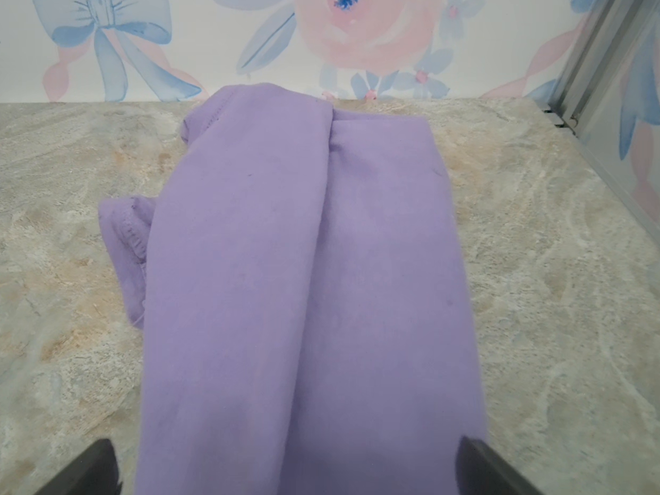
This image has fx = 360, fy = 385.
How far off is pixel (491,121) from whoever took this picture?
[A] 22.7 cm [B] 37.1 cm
B
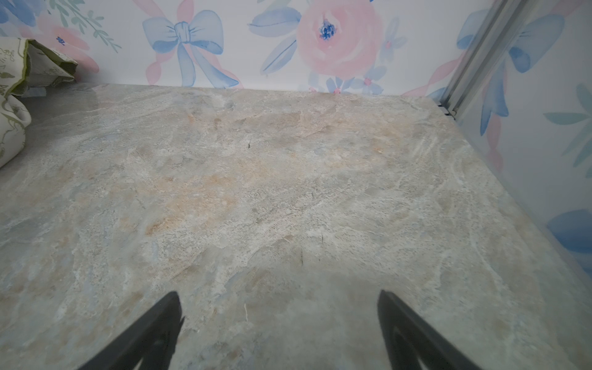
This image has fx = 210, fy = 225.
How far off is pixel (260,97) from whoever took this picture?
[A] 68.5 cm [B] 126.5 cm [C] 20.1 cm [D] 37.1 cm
D
